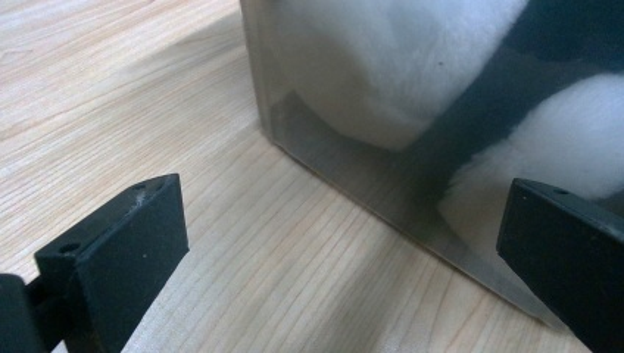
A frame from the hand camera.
> Would you say the surface at (209, 171) or the surface at (50, 52) is farther from the camera?
surface at (50, 52)
> Would you say the surface at (378, 296) or the surface at (149, 46) is farther from the camera?
surface at (149, 46)
> Would you say the surface at (446, 36) or the surface at (424, 297) is farther from the camera?
surface at (424, 297)
> How far do you reckon the surface at (209, 171) is from the surface at (424, 297)? Measure in inches. Roughly is fine.
5
